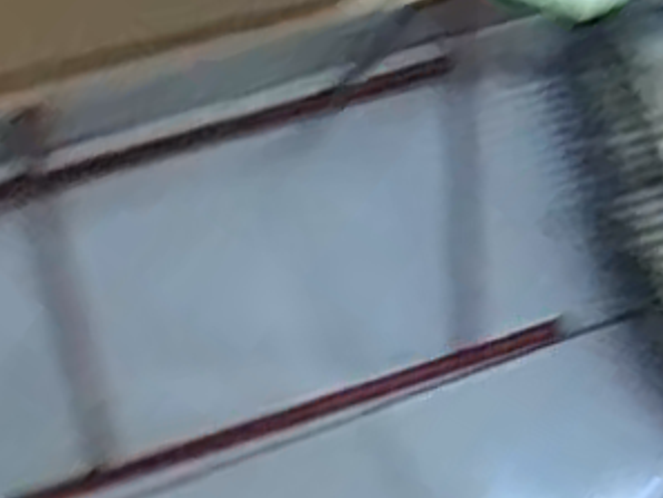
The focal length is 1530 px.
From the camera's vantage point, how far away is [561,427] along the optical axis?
4.594 ft

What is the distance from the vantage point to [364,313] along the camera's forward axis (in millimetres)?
1406

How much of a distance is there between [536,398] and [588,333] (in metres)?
0.075

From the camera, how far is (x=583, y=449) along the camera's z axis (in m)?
1.404

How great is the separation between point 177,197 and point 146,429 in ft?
0.692

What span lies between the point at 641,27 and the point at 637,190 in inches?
10.21

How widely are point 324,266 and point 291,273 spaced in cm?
3.1

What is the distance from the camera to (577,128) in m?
1.331

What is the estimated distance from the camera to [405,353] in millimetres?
1410

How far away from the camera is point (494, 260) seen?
1380 mm

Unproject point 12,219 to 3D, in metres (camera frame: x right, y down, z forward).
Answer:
(-0.285, -0.026, 1.363)

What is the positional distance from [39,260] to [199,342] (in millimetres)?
164

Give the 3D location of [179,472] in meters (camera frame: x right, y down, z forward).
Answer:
(-0.137, 0.200, 1.391)

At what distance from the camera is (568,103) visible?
133.2cm

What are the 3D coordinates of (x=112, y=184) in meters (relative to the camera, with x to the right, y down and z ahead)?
(-0.196, -0.058, 1.365)

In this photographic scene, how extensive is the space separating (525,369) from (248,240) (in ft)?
0.901

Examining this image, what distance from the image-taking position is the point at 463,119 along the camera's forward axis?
1.351 metres

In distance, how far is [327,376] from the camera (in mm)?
1418
